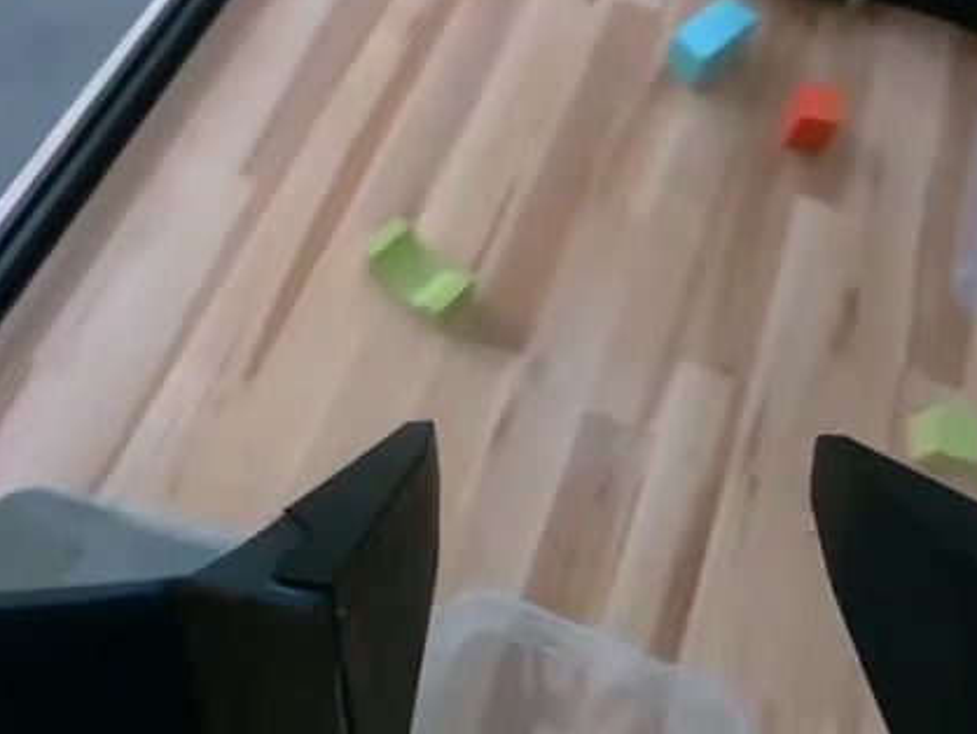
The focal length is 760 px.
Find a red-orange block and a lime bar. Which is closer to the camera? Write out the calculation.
Red-orange block: pixel (814, 111), depth ≈ 50.3 cm
Lime bar: pixel (431, 286), depth ≈ 44.0 cm
Compare the depths: 44.0 < 50.3
Closer: lime bar
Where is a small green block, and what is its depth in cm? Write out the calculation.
Position in the image: (950, 435)
Edges: (948, 403), (948, 461)
Span in the image = 461 − 403 = 58 px
Real span ≈ 3.4 cm
Depth = focal length × real span / span in the image = 760 × 3.4 / 58 = 44.6 cm
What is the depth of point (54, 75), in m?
1.452
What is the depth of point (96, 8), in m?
1.523
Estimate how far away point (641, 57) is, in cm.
54.1
